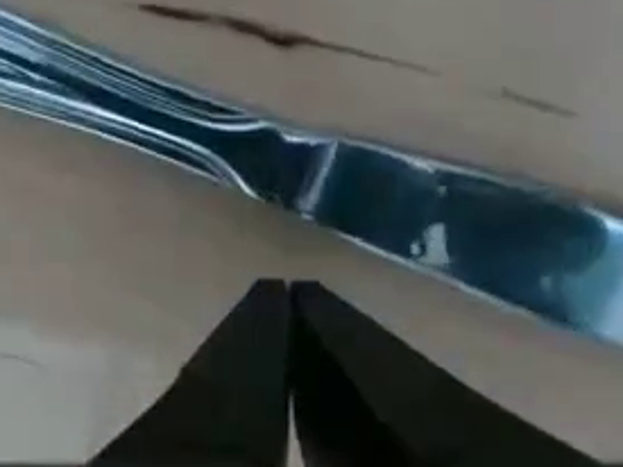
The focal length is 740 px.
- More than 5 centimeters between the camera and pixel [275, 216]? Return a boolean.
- True
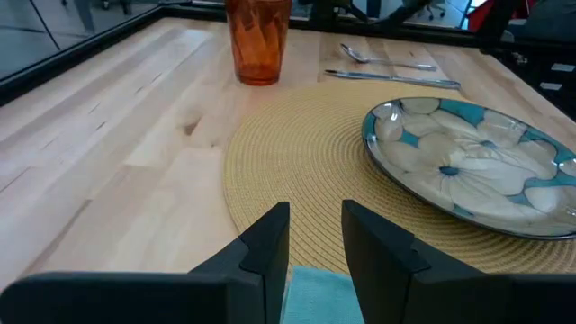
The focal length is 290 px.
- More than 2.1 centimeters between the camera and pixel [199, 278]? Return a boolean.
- True
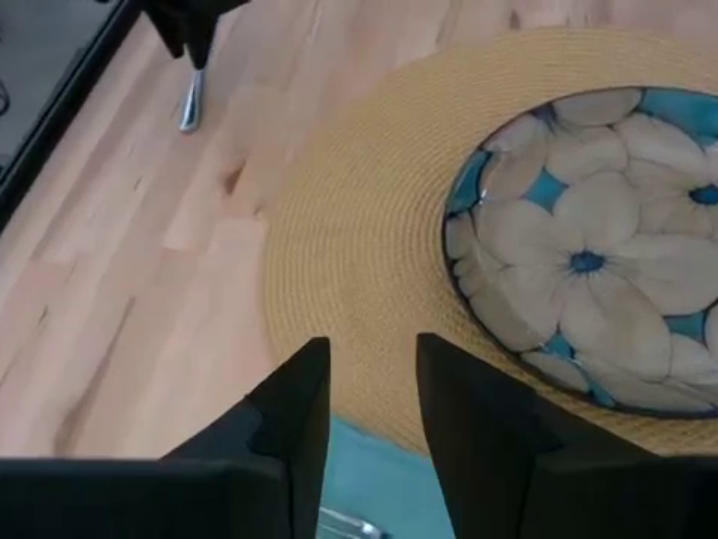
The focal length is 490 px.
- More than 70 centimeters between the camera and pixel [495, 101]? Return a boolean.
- False
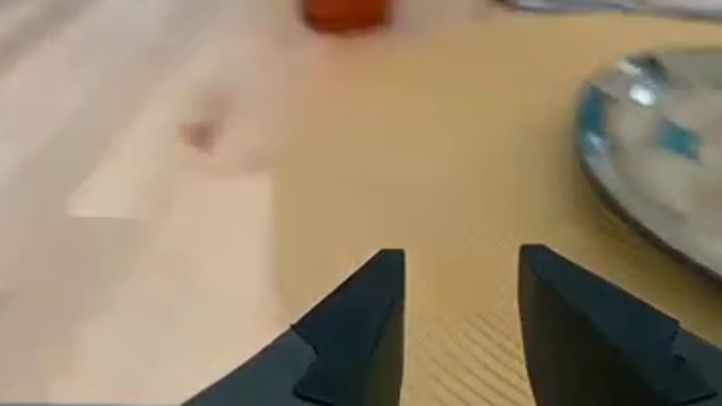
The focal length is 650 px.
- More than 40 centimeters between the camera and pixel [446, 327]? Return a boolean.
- False
